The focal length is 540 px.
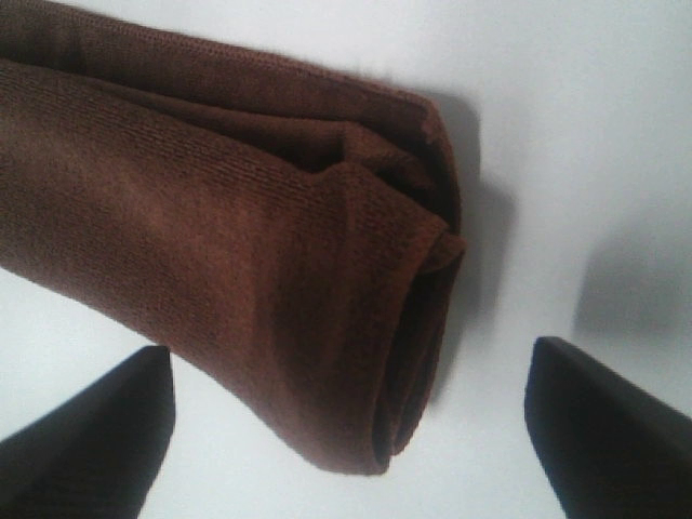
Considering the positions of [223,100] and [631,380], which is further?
[223,100]

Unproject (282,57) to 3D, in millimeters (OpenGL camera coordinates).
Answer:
(-19, 53, -158)

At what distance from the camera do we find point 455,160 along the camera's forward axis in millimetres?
146

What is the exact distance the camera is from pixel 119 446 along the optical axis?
0.308 ft

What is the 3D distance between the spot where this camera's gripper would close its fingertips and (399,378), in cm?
2.4

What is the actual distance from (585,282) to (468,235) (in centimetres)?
3.1

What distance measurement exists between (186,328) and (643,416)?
124 millimetres

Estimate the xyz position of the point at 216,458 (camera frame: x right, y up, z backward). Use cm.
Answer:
(-5.0, -8.5, -21.1)

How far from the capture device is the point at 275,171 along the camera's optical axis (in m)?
0.142

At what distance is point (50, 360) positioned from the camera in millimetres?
250

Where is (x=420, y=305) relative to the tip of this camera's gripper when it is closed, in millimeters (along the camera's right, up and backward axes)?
(19, 15, -19)

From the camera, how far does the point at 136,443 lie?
10.1cm

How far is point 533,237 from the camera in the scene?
14.1 cm

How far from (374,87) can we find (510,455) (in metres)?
0.110

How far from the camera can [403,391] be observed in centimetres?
14.0

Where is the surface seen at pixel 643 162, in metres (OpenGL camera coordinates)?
(0.069, 0.018, -0.126)

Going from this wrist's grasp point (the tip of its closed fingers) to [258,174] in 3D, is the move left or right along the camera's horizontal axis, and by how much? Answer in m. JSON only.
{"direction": "left", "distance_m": 0.023}

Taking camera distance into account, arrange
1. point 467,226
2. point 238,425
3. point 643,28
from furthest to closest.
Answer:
point 238,425, point 467,226, point 643,28

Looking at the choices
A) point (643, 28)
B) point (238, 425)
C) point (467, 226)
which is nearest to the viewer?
point (643, 28)

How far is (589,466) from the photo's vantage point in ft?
0.312

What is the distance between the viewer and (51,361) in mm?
249

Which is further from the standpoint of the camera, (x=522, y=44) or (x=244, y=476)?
(x=244, y=476)

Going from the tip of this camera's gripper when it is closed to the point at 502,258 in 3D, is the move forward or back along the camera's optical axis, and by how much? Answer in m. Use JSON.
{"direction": "forward", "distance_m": 0.025}

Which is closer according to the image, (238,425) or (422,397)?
(422,397)

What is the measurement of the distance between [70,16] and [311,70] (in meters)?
0.099

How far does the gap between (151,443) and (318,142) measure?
3.34 inches

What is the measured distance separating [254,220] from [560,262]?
0.261 ft
